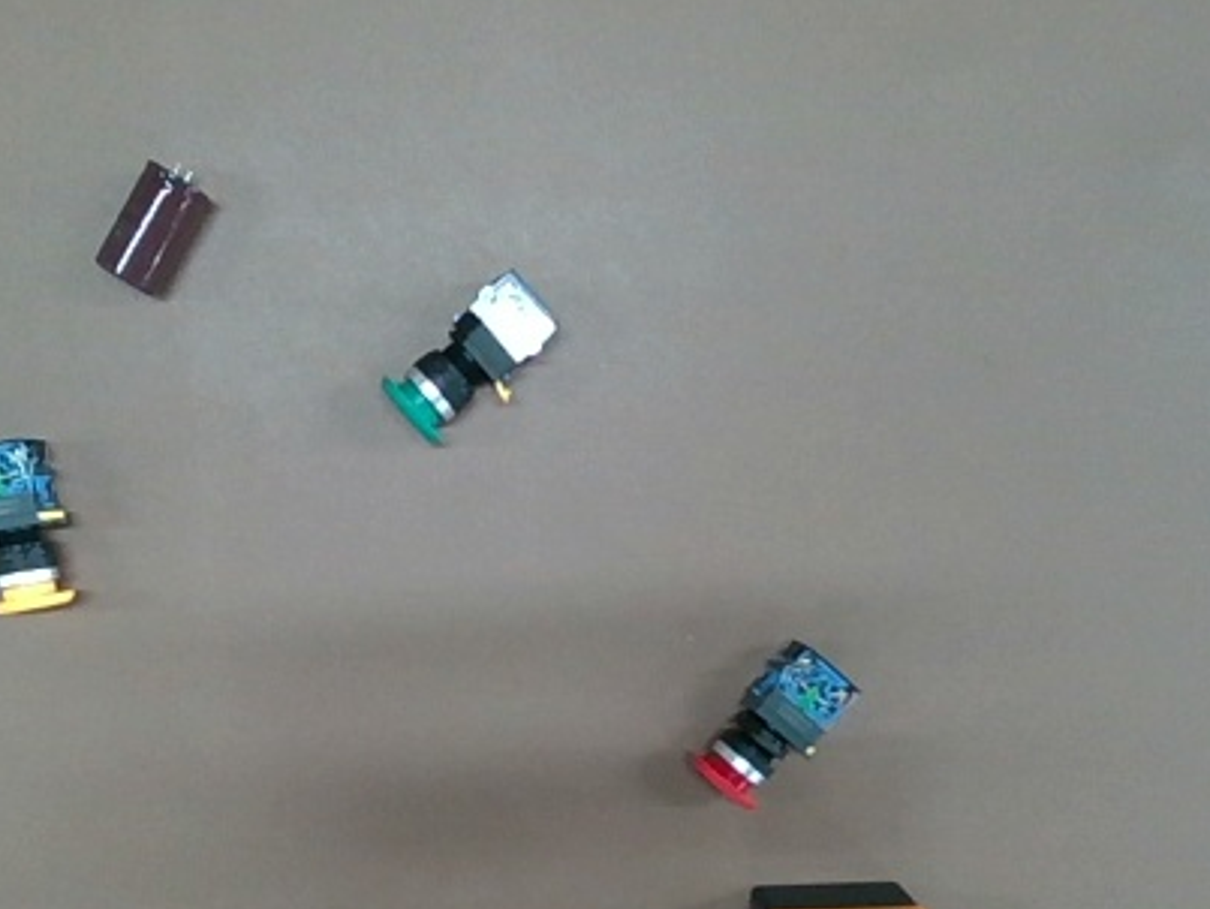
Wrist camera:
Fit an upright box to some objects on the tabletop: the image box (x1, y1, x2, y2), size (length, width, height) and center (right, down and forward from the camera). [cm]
- dark brown cylindrical capacitor: [96, 160, 214, 298]; [5.3, 3.1, 2.7]; [-19.8, -10.0, 51.6] cm

